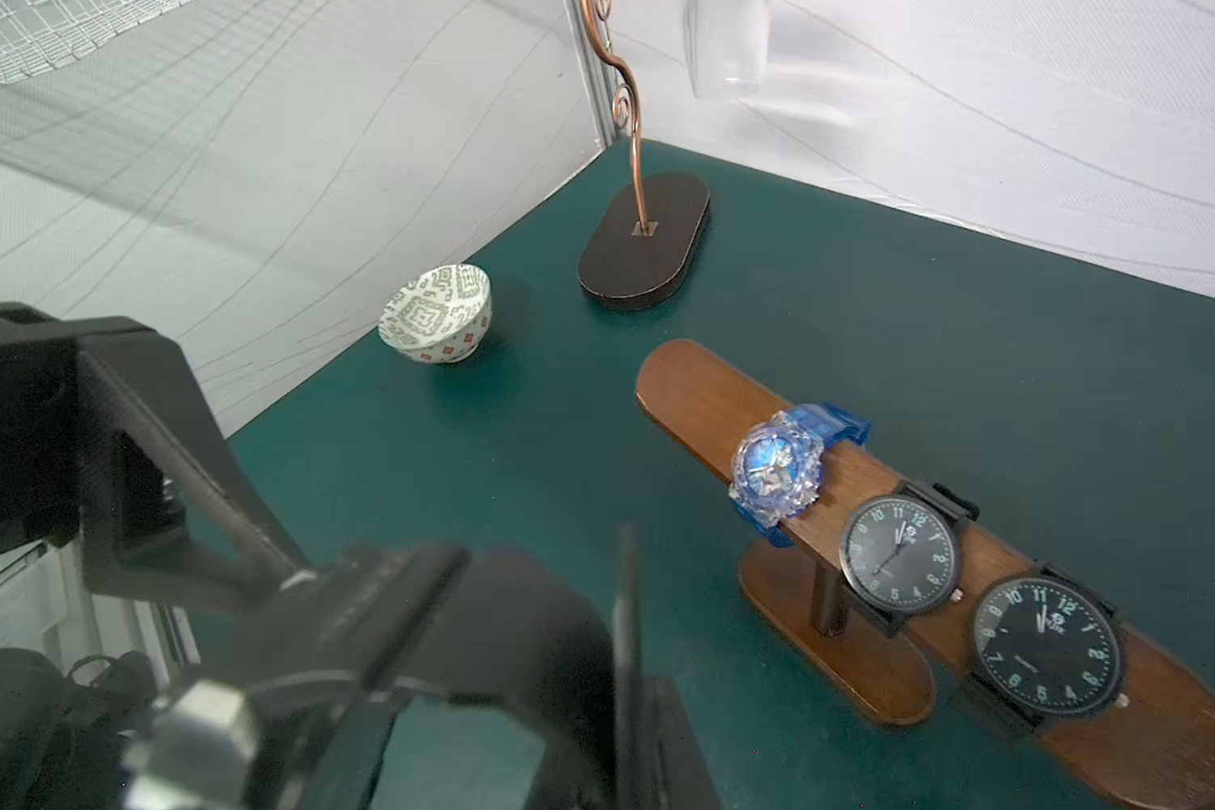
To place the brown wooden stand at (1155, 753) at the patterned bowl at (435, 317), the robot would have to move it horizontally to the left in the image.
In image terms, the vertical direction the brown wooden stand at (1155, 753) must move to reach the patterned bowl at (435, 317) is up.
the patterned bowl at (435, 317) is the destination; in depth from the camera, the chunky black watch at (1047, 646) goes farther
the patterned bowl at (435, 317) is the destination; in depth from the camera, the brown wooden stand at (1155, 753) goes farther
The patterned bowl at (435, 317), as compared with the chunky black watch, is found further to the left in the image.
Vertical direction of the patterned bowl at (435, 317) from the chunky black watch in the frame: up
